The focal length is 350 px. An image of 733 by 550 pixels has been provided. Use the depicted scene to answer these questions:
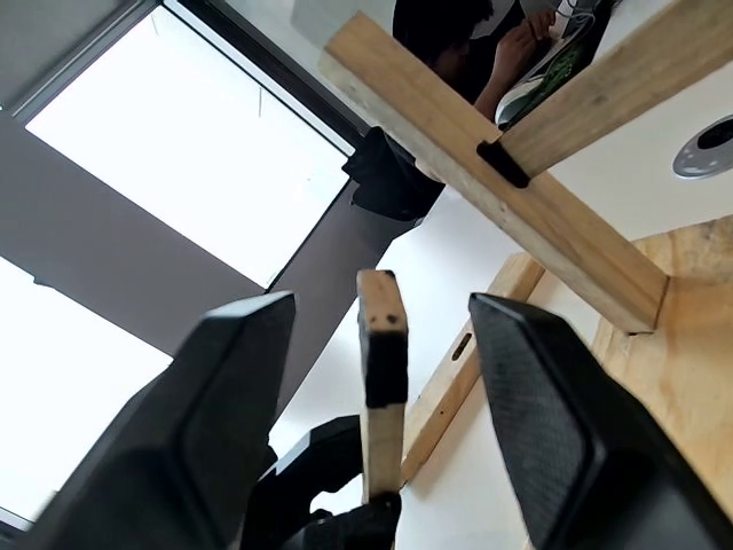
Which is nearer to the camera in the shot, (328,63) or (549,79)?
(328,63)

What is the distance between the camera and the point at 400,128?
174mm

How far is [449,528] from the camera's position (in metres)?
0.228

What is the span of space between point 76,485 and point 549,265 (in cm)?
19.1

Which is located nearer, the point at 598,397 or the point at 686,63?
the point at 598,397

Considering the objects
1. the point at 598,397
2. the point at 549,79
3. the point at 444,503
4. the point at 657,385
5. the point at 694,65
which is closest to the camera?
the point at 598,397

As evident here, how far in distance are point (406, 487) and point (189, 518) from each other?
0.884 feet

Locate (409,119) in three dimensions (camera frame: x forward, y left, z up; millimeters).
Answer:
(168, -19, 83)

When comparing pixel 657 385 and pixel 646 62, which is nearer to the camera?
pixel 646 62

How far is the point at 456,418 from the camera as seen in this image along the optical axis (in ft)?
0.956

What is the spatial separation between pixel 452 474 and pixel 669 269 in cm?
18.9

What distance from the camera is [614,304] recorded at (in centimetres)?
17.3

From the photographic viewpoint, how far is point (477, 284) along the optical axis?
16.15 inches

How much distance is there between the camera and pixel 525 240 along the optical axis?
0.583 feet

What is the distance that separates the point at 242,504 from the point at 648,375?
179mm

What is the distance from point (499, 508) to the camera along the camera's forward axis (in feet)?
0.686

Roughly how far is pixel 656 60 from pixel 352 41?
0.126 m

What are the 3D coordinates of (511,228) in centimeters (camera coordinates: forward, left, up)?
(17.8, -7.2, 3.2)

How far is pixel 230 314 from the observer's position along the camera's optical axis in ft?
0.249

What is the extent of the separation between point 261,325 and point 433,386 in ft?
0.884

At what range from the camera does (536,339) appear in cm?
6.8

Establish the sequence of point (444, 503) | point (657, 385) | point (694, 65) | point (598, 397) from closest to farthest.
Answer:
1. point (598, 397)
2. point (694, 65)
3. point (657, 385)
4. point (444, 503)

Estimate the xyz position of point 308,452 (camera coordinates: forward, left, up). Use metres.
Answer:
(0.148, 0.026, -0.068)
